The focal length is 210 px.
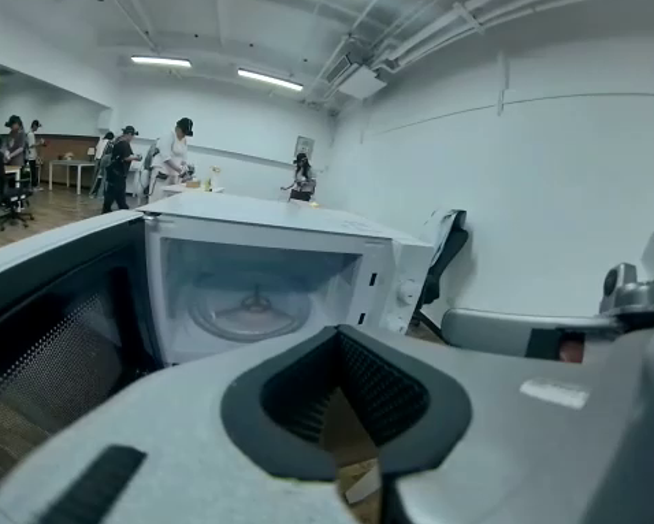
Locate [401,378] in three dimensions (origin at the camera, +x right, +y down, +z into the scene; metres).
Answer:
(0.027, 0.043, 0.070)

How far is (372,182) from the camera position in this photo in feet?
9.899

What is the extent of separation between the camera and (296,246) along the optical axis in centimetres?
27.4

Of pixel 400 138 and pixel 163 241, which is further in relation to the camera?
pixel 400 138

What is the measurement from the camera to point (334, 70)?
2.575 meters

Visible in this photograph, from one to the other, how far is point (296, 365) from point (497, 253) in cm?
184.9

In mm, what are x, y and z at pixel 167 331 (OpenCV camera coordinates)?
(-225, 107, 252)

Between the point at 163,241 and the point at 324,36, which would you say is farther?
the point at 324,36

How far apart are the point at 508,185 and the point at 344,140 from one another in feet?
12.150

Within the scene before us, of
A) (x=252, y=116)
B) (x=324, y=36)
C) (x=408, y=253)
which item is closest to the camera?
(x=408, y=253)

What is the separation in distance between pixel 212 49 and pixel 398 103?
11.975 feet

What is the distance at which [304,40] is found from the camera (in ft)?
7.189

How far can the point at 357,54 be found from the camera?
2.134 meters

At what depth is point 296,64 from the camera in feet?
9.593

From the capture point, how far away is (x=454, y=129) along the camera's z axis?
1.664 meters

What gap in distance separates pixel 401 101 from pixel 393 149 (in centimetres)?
79.9

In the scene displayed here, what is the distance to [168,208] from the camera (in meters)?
0.219

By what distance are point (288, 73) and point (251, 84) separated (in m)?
0.943

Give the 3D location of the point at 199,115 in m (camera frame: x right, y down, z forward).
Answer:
(-2.831, -3.076, 3.357)

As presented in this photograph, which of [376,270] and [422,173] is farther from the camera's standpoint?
[422,173]

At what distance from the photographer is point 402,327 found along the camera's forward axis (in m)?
0.357

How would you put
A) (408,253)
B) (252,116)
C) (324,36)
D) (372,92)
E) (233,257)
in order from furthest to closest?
1. (252,116)
2. (372,92)
3. (324,36)
4. (233,257)
5. (408,253)

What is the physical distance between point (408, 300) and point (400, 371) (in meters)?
0.280
